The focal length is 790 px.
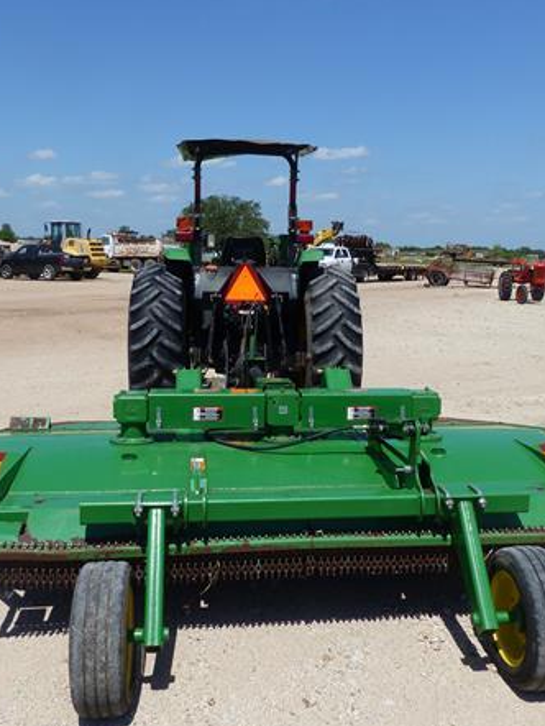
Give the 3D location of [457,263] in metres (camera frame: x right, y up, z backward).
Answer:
(6.29, 3.38, -26.83)

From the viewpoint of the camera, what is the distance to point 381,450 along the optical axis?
11.9 ft

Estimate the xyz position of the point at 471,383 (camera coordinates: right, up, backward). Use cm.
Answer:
(219, -23, -864)

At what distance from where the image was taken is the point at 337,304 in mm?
5643

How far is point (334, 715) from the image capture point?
263 centimetres

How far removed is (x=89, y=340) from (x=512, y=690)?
10192 millimetres

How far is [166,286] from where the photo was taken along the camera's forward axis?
233 inches

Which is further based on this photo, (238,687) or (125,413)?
(125,413)

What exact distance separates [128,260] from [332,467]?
110ft

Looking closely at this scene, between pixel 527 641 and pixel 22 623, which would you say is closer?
pixel 527 641

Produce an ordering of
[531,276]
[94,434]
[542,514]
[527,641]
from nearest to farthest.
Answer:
[527,641], [542,514], [94,434], [531,276]

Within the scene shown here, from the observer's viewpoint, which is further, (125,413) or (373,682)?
(125,413)

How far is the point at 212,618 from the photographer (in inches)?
128

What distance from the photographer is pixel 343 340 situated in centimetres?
558

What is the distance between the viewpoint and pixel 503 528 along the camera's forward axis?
3.16m

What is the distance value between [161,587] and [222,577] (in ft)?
1.28

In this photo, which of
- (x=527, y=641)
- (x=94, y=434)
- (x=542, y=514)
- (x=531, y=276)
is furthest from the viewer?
(x=531, y=276)

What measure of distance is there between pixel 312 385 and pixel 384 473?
2.26 meters

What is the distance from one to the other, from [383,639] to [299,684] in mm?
459

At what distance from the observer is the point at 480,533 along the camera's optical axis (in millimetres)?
3106

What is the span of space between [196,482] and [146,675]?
0.75m

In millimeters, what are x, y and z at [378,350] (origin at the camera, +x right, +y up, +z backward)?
(1517, 176, -11301)

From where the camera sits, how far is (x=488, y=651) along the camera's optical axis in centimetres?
297
